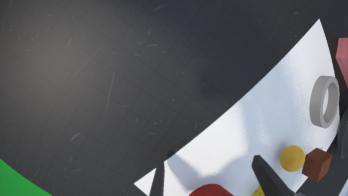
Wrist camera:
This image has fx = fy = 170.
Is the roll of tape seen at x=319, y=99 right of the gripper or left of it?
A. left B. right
B
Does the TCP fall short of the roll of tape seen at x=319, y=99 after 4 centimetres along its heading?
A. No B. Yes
B
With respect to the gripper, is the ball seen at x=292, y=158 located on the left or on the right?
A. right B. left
A
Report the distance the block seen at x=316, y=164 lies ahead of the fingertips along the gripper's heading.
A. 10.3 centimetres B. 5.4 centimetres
B
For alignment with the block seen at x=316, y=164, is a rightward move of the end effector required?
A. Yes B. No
A
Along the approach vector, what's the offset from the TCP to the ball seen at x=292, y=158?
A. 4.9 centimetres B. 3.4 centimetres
B
